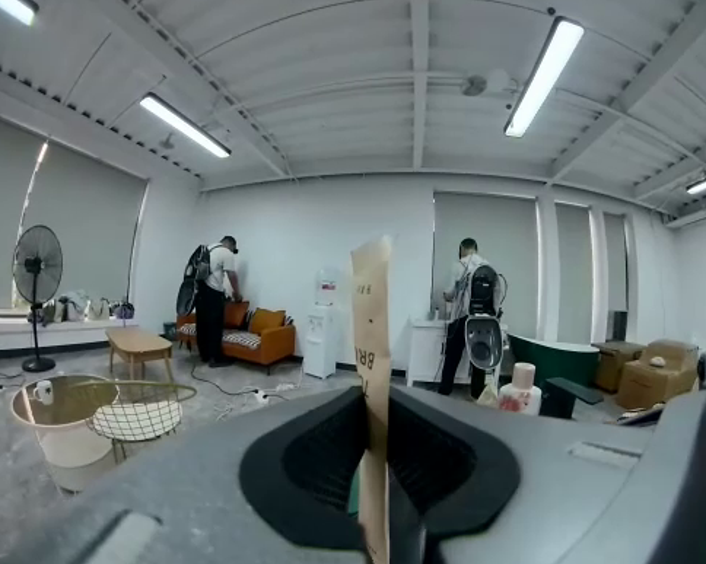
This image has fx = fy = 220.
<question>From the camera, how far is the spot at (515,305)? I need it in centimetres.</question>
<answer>252.4 cm.</answer>
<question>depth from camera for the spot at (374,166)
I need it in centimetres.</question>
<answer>280.5 cm.</answer>
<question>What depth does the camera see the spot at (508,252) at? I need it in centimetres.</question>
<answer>259.9 cm.</answer>
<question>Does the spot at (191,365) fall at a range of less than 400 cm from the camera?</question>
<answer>Yes.</answer>
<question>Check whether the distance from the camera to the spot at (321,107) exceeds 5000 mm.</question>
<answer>No.</answer>
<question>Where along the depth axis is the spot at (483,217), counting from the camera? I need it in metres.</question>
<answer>2.705 m.</answer>
